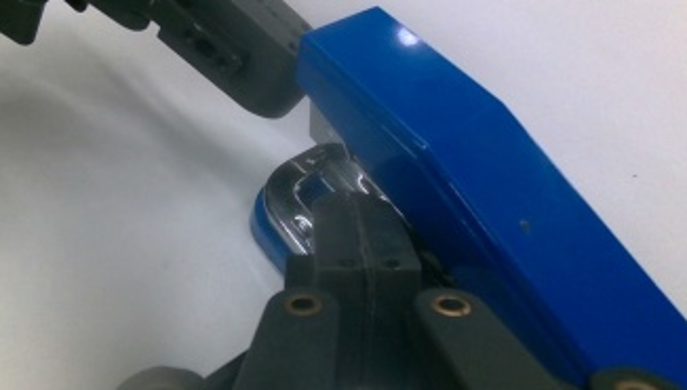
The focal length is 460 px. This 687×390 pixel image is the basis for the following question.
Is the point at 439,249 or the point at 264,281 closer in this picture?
the point at 439,249

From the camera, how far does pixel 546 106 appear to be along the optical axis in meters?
0.183

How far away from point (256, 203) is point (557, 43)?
159mm

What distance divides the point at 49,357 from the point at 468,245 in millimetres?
103

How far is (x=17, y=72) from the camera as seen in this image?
0.175 meters

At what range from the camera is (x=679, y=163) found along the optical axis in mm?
168

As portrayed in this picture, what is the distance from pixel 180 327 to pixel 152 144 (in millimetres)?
70

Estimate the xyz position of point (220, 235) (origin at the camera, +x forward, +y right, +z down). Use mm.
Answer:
(134, -37, 12)

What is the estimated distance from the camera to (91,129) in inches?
6.21

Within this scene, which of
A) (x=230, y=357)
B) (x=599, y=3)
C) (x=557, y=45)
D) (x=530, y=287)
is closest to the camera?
(x=530, y=287)

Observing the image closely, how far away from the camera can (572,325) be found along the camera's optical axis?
0.077m

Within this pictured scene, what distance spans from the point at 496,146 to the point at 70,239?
11.9 centimetres

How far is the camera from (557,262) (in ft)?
0.268

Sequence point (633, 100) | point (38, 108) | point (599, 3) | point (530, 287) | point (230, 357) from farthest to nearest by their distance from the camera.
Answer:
point (599, 3) > point (633, 100) > point (38, 108) > point (230, 357) > point (530, 287)

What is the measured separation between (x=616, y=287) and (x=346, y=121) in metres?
0.058

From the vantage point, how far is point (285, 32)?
11.4cm

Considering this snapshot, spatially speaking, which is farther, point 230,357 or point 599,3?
point 599,3

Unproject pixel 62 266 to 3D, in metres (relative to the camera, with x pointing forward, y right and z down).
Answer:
(0.123, -0.080, 0.020)

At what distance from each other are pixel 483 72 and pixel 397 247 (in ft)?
0.458

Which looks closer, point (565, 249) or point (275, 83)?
point (565, 249)

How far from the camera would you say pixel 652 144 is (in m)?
0.173

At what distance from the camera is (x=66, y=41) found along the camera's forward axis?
0.625 feet

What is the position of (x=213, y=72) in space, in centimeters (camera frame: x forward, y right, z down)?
(11.7, -3.4, -3.2)
